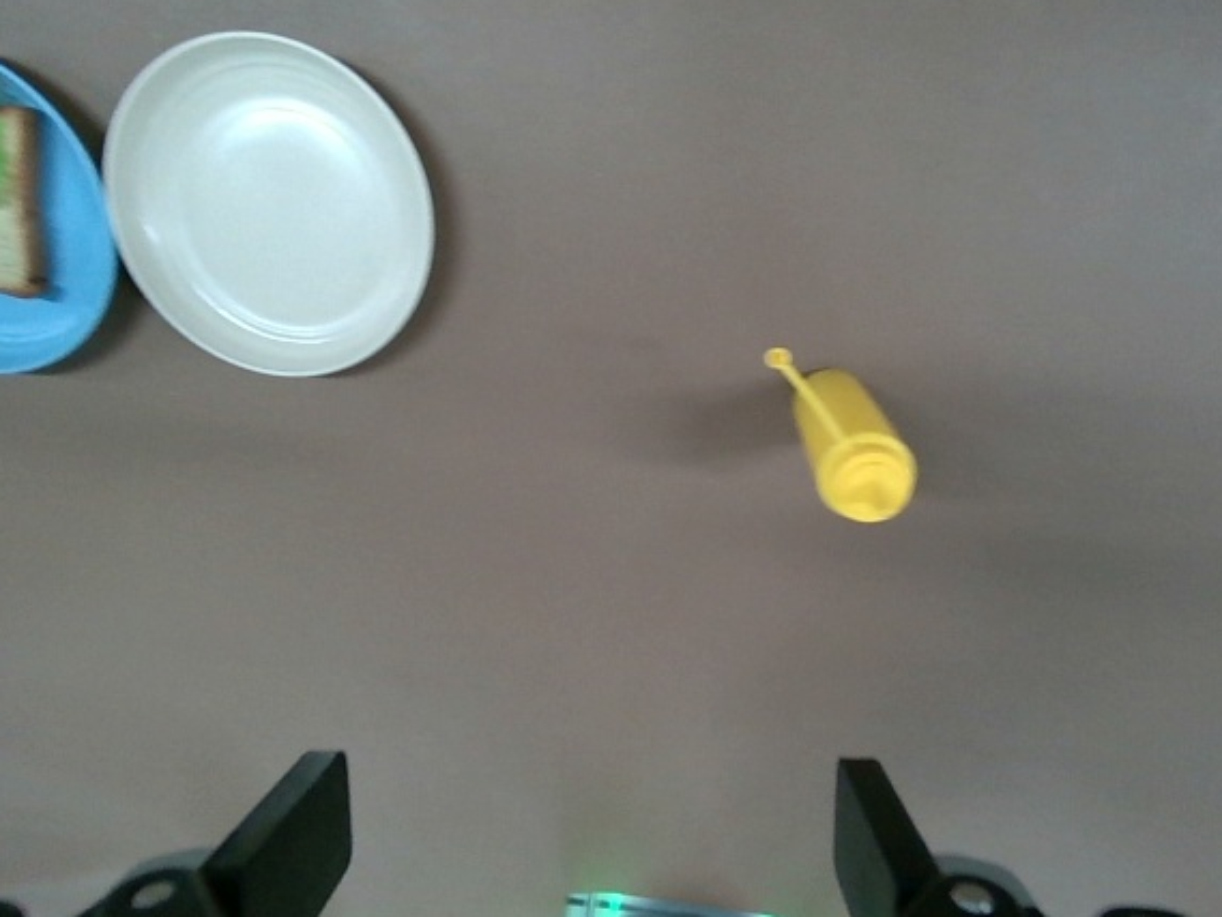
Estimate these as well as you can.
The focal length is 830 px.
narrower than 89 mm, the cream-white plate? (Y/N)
N
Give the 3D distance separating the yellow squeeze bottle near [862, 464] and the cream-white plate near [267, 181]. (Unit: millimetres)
Approx. 396 mm
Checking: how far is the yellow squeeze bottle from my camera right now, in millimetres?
Approx. 410 mm
